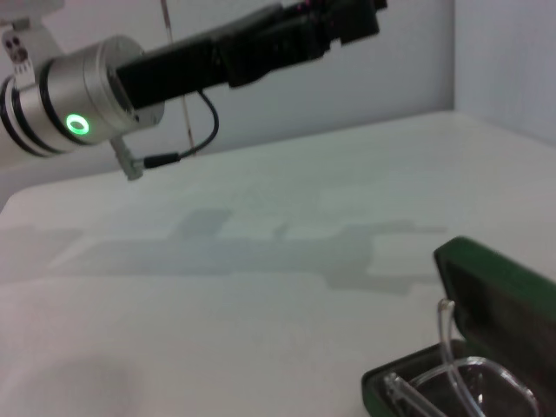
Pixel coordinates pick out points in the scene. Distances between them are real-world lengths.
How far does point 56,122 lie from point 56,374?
0.152m

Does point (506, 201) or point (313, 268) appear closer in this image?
point (313, 268)

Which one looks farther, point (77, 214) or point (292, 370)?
point (77, 214)

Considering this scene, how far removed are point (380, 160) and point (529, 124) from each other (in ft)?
0.587

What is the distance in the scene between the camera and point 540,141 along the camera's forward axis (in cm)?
61.9

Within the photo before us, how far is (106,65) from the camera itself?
0.303m

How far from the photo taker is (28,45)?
314 mm

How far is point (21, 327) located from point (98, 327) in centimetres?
5.8

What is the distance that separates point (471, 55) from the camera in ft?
2.261

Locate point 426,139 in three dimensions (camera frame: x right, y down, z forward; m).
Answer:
(0.184, -0.092, 0.684)

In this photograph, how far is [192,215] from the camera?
524 mm

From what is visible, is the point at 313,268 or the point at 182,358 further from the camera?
the point at 313,268

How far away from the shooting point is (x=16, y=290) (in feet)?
1.373

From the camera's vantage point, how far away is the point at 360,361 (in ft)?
1.003

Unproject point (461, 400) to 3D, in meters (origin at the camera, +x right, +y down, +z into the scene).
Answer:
(0.085, 0.090, 0.253)

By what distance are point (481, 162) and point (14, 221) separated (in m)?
0.504

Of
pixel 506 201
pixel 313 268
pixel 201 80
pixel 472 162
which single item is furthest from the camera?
pixel 472 162

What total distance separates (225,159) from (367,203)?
0.239m

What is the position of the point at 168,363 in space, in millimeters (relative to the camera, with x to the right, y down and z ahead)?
(-70, 92, 319)

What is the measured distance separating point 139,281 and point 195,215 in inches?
4.91

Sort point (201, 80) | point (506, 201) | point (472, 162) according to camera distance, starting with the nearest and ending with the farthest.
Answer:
point (201, 80) → point (506, 201) → point (472, 162)

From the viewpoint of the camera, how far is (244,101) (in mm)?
685

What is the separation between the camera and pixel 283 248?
0.444 m
